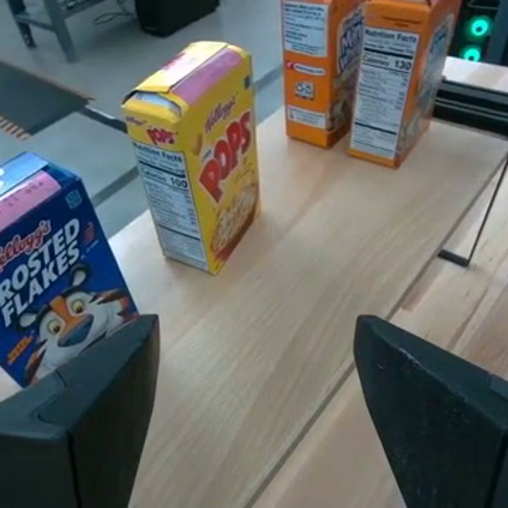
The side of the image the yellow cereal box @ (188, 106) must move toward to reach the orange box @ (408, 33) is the right.
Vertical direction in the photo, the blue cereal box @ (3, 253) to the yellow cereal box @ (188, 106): up.
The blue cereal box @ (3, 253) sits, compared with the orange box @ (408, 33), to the left in the photo.
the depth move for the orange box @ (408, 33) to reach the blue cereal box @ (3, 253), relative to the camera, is closer
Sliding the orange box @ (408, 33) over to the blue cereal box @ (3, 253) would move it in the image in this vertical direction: down.
